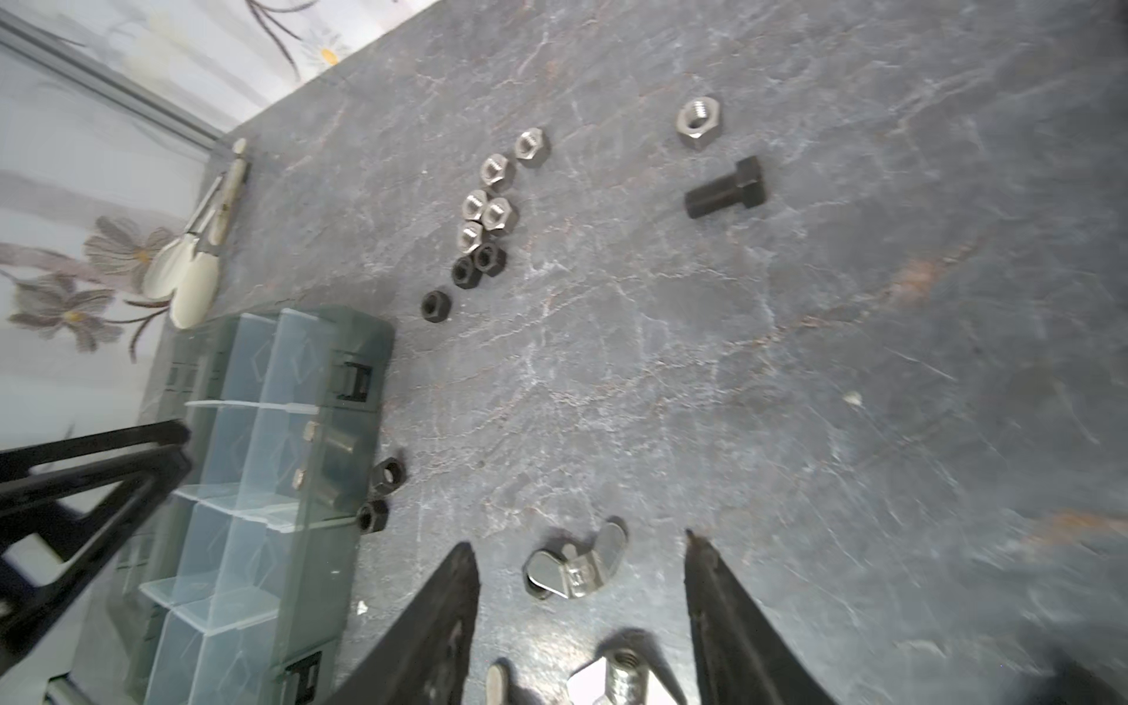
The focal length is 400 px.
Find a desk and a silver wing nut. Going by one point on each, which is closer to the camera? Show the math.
Desk: pixel (855, 366), depth ≈ 18.4 cm
Silver wing nut: pixel (576, 570), depth ≈ 20.5 cm
Depths: 18.4 < 20.5
Answer: desk
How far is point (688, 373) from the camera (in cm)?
21.8
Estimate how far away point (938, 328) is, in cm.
17.3
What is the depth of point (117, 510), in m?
0.182
